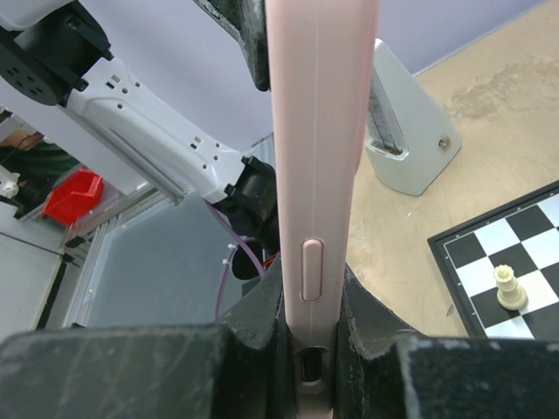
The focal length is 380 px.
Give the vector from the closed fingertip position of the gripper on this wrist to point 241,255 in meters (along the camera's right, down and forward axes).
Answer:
(-0.072, 0.044, 0.459)

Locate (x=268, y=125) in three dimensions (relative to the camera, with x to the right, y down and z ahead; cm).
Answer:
(-2.1, -17.6, 80.3)

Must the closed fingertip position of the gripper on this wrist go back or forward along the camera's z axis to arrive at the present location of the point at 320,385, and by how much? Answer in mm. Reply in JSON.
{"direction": "back", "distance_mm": 51}

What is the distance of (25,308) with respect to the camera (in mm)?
2626

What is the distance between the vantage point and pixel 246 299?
0.317 feet

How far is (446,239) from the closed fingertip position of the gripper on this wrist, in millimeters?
324

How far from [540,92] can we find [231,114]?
543 mm

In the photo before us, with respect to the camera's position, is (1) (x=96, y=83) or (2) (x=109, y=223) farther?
(2) (x=109, y=223)

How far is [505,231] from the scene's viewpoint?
1.251 feet

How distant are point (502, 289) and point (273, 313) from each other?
312 mm

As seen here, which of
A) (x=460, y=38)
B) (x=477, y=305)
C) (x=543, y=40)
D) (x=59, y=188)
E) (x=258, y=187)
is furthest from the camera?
(x=59, y=188)

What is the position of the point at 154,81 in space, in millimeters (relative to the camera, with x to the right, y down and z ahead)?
(-229, -236, 727)

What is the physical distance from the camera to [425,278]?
425mm

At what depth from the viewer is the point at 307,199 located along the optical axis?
0.063 meters

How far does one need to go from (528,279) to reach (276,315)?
0.354m

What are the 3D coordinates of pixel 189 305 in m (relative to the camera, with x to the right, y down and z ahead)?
(-0.145, 0.157, 0.630)

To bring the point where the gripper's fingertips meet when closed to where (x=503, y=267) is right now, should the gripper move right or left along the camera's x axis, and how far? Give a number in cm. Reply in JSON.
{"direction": "right", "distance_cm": 18.0}

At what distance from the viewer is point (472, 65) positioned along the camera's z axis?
1.947 ft

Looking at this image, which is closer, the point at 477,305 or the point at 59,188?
the point at 477,305

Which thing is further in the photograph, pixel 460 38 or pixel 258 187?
pixel 460 38

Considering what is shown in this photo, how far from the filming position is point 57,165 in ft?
5.267

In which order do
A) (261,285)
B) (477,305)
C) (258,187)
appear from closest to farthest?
(261,285)
(477,305)
(258,187)

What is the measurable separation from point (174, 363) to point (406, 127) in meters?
0.466

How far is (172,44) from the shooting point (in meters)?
0.680

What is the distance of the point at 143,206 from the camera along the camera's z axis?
96.0cm

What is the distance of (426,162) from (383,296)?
0.184 metres

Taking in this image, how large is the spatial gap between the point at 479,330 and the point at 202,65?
0.621 m
